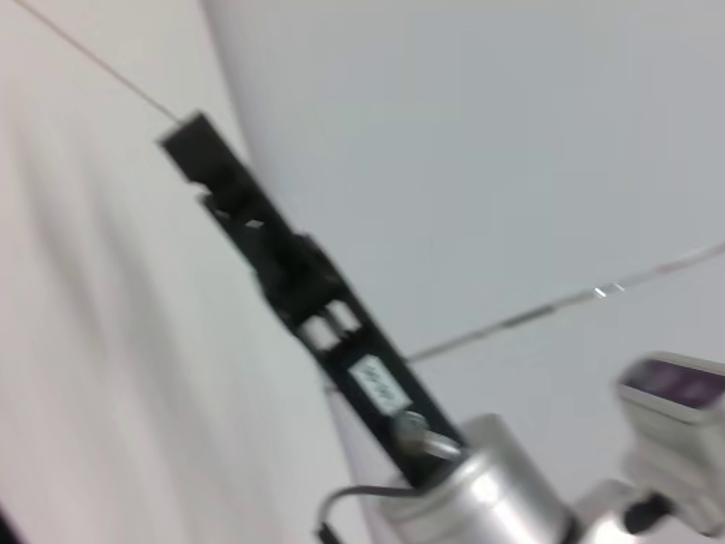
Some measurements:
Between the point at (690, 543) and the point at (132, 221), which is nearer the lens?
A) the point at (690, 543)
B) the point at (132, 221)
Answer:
B
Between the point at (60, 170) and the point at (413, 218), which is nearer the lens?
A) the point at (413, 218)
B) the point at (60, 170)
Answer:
B
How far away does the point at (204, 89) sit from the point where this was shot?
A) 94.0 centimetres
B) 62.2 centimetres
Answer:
B
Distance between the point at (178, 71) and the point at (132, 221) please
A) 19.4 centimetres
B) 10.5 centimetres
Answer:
A
